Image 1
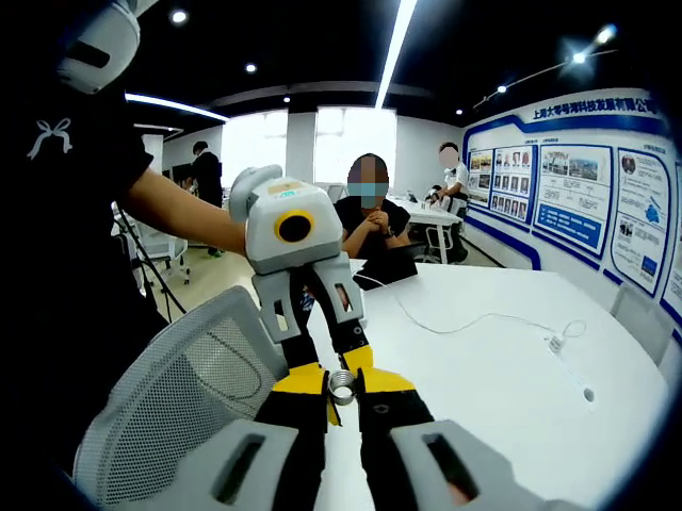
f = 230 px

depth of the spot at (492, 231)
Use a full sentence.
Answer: The depth of the spot at (492, 231) is 3.10 m.
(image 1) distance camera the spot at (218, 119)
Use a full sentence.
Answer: The distance from the camera to the spot at (218, 119) is 4.03 m.
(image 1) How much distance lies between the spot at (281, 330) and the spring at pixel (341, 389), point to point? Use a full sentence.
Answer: A string stretched from the spot at (281, 330) to the spring at pixel (341, 389) would measure 0.07 m.
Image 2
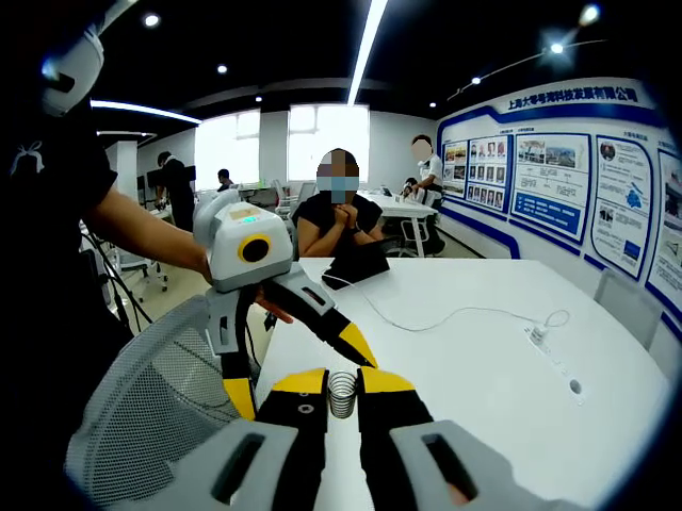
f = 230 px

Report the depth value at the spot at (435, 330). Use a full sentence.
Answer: The distance between the lens and the spot at (435, 330) is 0.44 m.
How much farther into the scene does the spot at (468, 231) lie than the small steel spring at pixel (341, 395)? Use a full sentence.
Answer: The spot at (468, 231) sits deeper in the scene than the small steel spring at pixel (341, 395), by 3.24 m.
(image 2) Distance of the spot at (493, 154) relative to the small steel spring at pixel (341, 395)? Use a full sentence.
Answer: Taking depth into account, the small steel spring at pixel (341, 395) and the spot at (493, 154) are 3.53 m apart.
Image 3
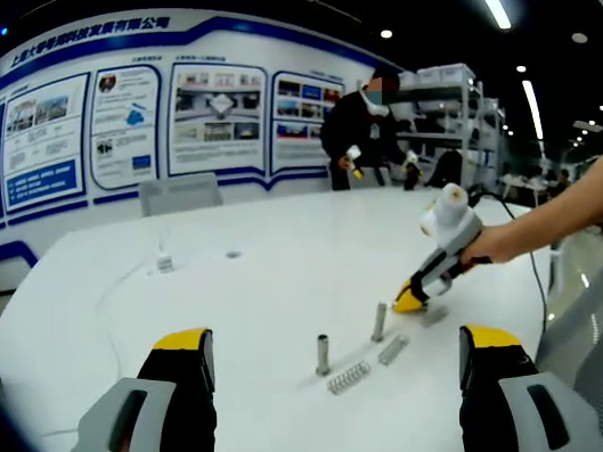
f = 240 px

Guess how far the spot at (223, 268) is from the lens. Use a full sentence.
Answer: In this image, the depth of the spot at (223, 268) is roughly 0.50 m.
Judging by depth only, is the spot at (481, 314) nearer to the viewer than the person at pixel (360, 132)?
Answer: yep
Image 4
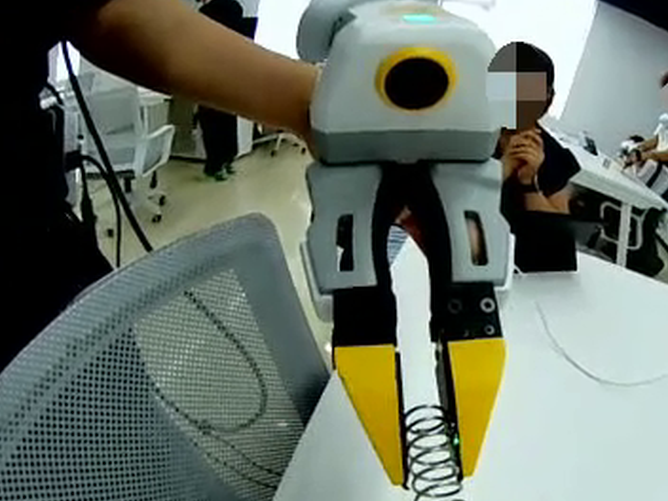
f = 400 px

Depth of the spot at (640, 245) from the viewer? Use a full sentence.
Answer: The distance from the camera to the spot at (640, 245) is 1.96 m.
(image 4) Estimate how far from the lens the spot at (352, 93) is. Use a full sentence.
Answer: The picture puts the spot at (352, 93) at a depth of 0.14 m.
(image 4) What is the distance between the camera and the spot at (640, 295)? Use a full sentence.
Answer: The estimated depth of the spot at (640, 295) from the camera is 0.58 m.
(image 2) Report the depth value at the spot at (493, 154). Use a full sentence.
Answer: The spot at (493, 154) has a depth from the camera of 2.41 m.
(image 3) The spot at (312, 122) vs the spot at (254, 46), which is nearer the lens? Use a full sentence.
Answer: Comparing how far the spot at (312, 122) and the spot at (254, 46) are from the camera, the nearer is the spot at (254, 46).
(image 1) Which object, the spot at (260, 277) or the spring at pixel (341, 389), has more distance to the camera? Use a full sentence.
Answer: From the camera's viewpoint, the farther of the spot at (260, 277) and the spring at pixel (341, 389) is the spot at (260, 277).
